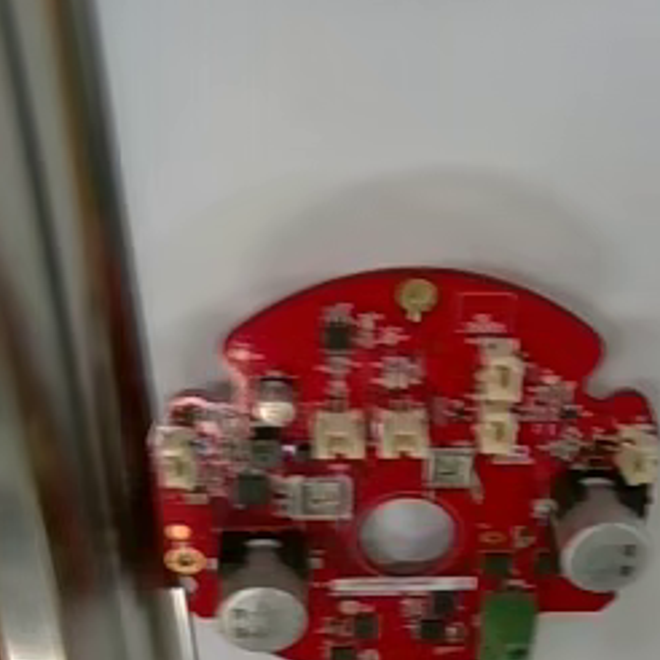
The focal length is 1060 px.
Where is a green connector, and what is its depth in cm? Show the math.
Pixel: (508, 626)
Edges: (481, 643), (532, 643)
Size in the image = 532 - 481 = 51 px
Actual size ≈ 1.0 cm
Depth = focal length * actual size / size in the image = 1060 * 1.0 / 51 = 20.8 cm
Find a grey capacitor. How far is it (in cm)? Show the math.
Pixel: (261, 602)
Edges: (261, 540), (261, 650)
Size in the image = 650 - 540 = 110 px
Actual size ≈ 2.0 cm
Depth = focal length * actual size / size in the image = 1060 * 2.0 / 110 = 19.3 cm
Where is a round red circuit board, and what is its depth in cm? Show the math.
Pixel: (312, 425)
Edges: (159, 472), (653, 472)
Size in the image = 653 - 159 = 494 px
Actual size ≈ 8.7 cm
Depth = focal length * actual size / size in the image = 1060 * 8.7 / 494 = 18.7 cm
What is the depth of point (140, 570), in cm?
20.2
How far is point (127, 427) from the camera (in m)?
0.192
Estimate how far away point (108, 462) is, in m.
0.190
